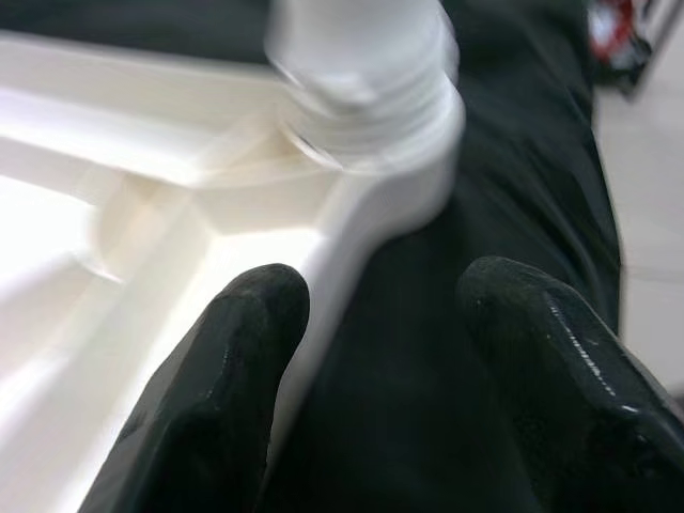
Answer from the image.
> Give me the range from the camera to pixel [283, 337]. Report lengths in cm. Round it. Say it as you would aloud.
Eight centimetres
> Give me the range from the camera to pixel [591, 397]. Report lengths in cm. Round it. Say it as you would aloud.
Six centimetres
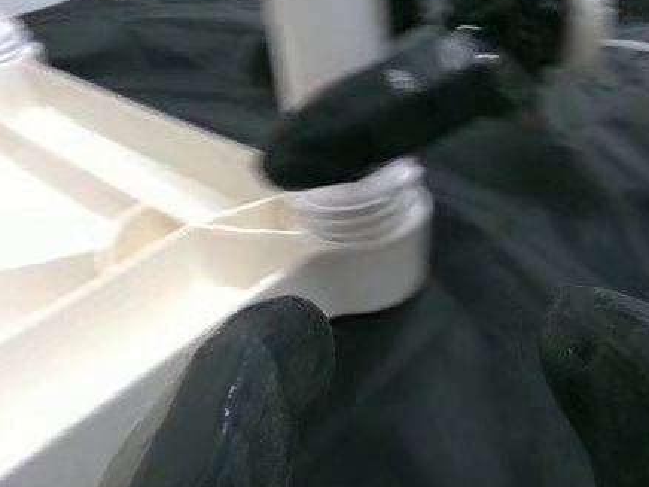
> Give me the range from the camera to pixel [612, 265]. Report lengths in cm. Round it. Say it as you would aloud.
Twenty-three centimetres
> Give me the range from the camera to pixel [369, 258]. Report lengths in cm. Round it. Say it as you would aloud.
Twenty centimetres
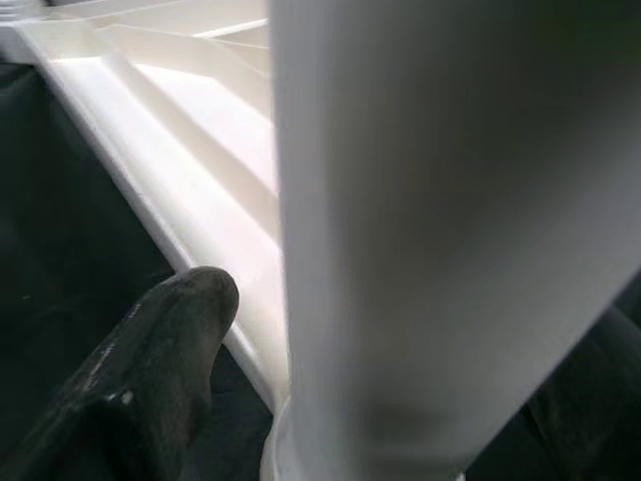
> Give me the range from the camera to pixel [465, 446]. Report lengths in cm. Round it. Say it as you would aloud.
Seven centimetres
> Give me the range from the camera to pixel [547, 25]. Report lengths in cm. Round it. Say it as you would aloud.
Seven centimetres
